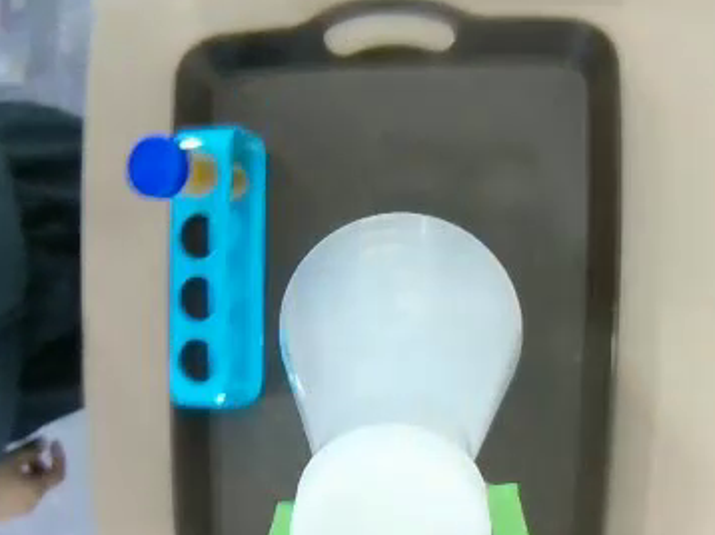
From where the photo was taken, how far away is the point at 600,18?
44.0cm

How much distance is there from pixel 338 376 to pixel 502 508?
0.05 metres

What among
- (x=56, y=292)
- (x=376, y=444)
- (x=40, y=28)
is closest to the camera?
(x=376, y=444)

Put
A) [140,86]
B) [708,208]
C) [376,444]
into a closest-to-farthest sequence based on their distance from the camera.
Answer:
[376,444]
[708,208]
[140,86]

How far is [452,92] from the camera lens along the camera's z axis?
45.8cm

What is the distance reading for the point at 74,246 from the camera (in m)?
0.63

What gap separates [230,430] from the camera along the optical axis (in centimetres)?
48.9

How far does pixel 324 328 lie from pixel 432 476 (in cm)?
8.3

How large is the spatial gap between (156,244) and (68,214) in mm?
170

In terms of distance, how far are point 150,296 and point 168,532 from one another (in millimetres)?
177

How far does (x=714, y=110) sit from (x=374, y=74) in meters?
0.22

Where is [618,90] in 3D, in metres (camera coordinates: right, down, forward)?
(0.155, -0.107, 0.407)

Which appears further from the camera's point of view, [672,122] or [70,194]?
[70,194]

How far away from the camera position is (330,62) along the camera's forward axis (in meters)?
0.48

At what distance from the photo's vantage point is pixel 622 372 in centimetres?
43.4

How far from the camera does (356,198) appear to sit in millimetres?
470

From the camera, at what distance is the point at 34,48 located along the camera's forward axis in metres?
1.59

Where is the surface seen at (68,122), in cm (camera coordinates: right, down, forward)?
(-28.3, -14.8, 67.2)

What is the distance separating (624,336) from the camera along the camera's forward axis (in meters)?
0.43

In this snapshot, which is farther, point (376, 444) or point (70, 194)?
point (70, 194)

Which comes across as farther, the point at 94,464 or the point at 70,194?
the point at 70,194

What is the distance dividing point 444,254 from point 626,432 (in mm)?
281

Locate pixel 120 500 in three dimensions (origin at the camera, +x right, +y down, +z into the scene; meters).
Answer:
(-0.181, 0.175, 0.512)
